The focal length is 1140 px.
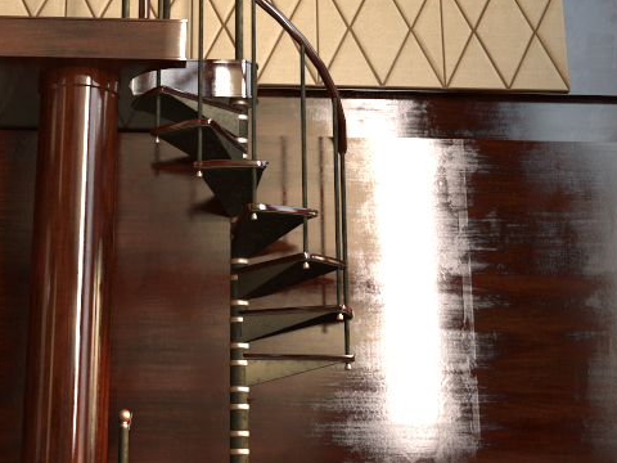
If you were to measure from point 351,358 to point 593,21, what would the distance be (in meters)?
2.25

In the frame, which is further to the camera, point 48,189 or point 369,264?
point 369,264

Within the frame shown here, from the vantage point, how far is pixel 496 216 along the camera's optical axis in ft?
15.6

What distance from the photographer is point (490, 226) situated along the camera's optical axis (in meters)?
4.75

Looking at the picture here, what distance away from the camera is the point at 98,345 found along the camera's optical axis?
412cm

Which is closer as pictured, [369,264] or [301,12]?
[369,264]

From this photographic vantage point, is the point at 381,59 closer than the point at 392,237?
No

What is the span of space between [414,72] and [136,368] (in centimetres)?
201

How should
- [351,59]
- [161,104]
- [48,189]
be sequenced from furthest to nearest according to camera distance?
1. [351,59]
2. [161,104]
3. [48,189]

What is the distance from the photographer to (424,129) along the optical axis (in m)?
5.51

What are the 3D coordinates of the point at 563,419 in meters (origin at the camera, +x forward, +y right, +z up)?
(4.62, 0.98, -0.72)

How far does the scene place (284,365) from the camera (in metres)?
4.50

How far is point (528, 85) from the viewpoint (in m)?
5.51

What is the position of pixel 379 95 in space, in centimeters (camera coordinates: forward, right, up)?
(551, 34, 65)

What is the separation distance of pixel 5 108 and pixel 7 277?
2.51 feet

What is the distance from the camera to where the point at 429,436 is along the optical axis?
4.54 metres

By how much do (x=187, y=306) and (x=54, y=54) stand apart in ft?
3.68

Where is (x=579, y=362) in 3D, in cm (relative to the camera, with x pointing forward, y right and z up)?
(467, 106, -51)

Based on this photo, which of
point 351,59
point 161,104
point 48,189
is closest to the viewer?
point 48,189

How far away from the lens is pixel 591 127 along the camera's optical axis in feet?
18.4

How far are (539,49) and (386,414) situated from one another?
6.72ft

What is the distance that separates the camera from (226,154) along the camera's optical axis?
177 inches

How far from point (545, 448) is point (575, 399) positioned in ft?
0.75
